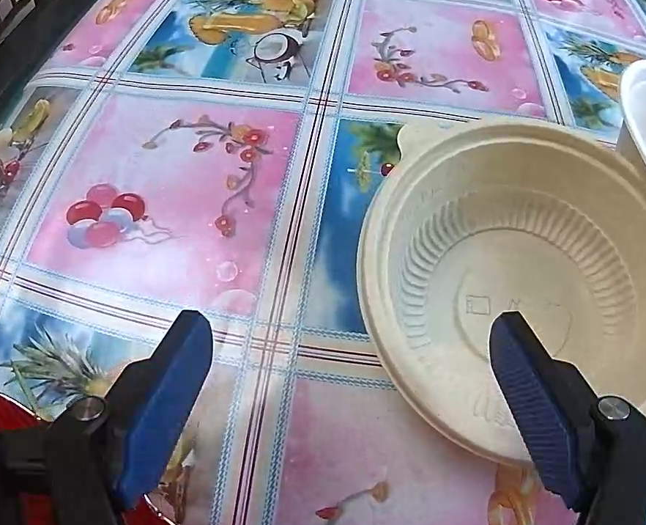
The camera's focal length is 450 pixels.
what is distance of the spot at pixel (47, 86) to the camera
256 mm.
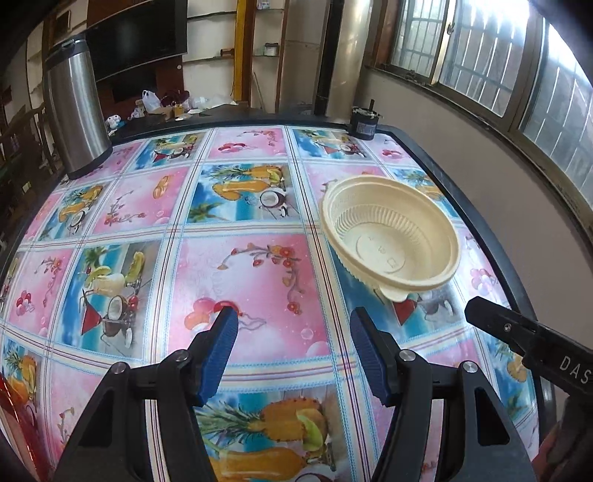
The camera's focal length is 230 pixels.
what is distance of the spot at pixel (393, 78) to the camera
1215 mm.
